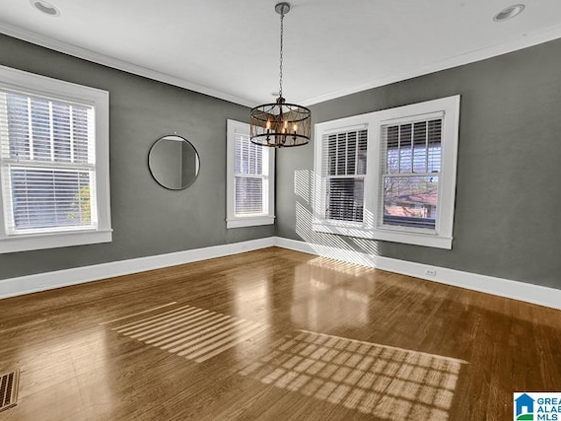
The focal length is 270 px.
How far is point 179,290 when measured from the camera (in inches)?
129

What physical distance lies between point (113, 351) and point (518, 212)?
4.28 meters

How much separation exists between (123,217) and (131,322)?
178 centimetres

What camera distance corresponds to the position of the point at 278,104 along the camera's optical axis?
7.59 feet

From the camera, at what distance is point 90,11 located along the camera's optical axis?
2.53 m

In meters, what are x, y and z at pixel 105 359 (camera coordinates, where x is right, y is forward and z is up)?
(-1.27, 1.91, -1.08)

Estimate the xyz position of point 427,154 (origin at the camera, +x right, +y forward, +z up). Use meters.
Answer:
(2.03, 3.80, 0.78)

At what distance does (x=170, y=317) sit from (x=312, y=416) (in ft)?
5.42

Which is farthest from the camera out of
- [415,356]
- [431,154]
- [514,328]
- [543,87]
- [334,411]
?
[431,154]

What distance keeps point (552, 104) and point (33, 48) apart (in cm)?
571

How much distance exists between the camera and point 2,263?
9.34ft

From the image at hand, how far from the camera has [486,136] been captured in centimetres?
335

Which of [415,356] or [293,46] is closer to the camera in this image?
[415,356]

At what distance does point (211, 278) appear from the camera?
3.73 m

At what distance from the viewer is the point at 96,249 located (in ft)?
11.4

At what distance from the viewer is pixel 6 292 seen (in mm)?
2875

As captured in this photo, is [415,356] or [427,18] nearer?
[415,356]

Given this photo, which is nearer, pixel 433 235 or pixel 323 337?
pixel 323 337

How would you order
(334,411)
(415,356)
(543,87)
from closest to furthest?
(334,411)
(415,356)
(543,87)

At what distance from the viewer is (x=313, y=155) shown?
5140mm

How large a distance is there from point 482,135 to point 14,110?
5.38 meters

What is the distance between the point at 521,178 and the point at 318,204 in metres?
2.79

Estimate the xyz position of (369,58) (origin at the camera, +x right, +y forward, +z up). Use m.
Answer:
(1.13, 3.48, 1.94)
